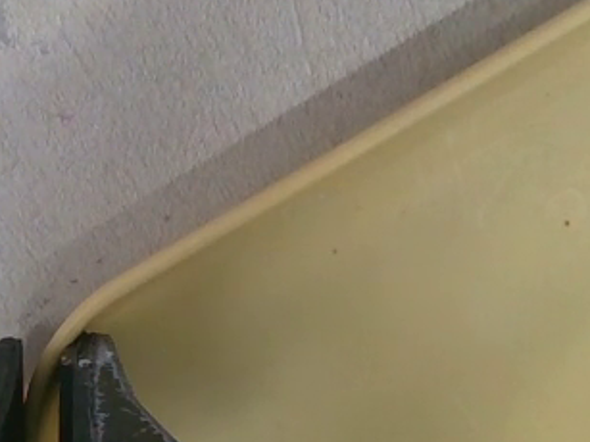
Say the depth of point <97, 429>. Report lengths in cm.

I'd say 10.0 cm.

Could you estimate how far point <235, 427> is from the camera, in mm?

It's about 158 mm away.

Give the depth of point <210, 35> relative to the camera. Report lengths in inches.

The camera is 5.7 in from point <210, 35>.

